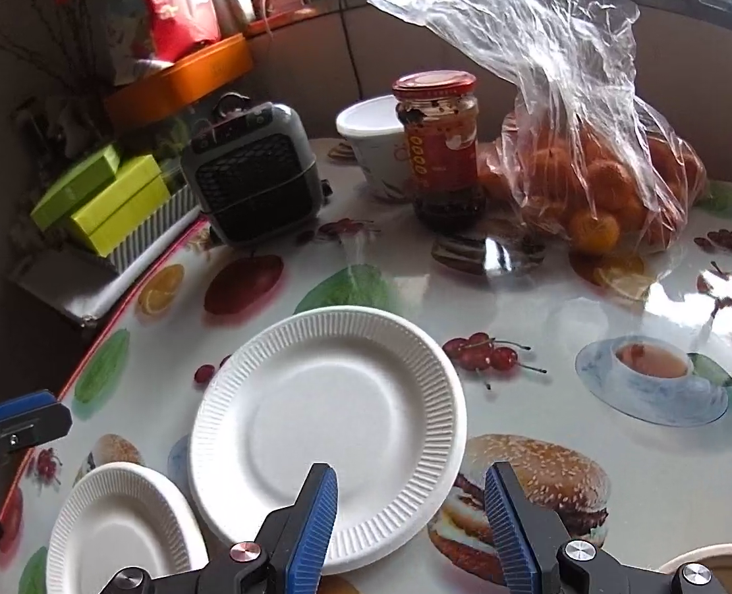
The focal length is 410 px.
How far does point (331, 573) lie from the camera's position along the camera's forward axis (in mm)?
165

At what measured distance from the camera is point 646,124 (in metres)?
0.266

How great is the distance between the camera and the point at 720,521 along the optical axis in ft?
0.418

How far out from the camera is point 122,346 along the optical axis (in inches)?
14.35

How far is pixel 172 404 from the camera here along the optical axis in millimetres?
290

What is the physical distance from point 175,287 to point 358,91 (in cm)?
41.6

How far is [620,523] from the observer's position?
150 mm

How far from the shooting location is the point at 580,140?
271 mm

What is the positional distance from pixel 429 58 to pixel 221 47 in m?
0.331

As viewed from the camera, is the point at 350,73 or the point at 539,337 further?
the point at 350,73

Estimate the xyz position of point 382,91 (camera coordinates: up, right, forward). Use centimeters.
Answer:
(32.7, 1.8, 58.5)

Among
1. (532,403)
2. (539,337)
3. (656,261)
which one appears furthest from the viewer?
(656,261)

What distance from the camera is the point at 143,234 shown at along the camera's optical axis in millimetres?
510

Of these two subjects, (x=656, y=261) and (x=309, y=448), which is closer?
(x=309, y=448)

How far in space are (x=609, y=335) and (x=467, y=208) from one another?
0.159 meters

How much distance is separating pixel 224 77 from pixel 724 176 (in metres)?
0.737

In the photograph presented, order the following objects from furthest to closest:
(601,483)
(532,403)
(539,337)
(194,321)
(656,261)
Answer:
(194,321) → (656,261) → (539,337) → (532,403) → (601,483)

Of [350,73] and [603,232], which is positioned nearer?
[603,232]

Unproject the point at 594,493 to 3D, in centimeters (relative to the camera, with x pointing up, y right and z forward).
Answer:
(-9.8, 11.8, 16.7)

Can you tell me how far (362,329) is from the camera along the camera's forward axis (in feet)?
0.880

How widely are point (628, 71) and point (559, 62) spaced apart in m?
0.069

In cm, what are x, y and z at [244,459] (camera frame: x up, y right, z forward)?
(-9.7, -7.7, 22.9)

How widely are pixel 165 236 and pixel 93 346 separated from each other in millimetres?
208
